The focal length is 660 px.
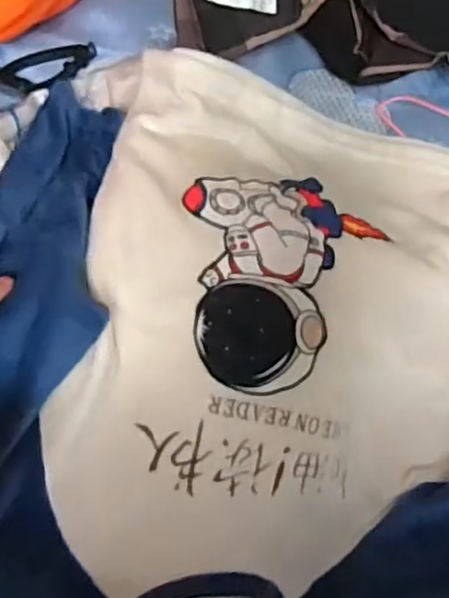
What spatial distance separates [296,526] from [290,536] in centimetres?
1.0

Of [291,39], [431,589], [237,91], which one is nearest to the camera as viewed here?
[431,589]

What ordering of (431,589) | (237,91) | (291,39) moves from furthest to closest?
(291,39) → (237,91) → (431,589)

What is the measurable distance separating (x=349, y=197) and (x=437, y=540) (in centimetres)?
35.3

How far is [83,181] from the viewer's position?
2.200ft

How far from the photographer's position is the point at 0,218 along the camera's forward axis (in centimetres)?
60.4

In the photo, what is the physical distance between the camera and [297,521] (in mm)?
631

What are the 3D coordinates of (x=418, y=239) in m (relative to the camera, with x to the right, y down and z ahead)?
(0.207, -0.065, 0.677)

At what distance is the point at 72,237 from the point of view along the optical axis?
1.962 ft

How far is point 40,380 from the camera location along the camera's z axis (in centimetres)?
56.7

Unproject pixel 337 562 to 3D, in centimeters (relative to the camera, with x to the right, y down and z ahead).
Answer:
(11.1, 24.9, 65.2)

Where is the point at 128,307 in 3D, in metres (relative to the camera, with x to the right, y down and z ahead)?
(-0.086, 0.004, 0.623)

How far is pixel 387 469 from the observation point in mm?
657

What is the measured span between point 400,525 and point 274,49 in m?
0.537

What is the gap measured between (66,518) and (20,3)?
452 millimetres

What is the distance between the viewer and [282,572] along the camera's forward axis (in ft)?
2.081

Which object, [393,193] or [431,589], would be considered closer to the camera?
[431,589]

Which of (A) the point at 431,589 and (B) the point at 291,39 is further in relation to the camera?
(B) the point at 291,39

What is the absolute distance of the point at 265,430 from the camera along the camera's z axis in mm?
606

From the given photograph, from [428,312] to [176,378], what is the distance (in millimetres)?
262

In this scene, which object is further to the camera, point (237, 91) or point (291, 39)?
point (291, 39)

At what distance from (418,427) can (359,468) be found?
2.82 inches

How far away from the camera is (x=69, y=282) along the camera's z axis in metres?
0.583
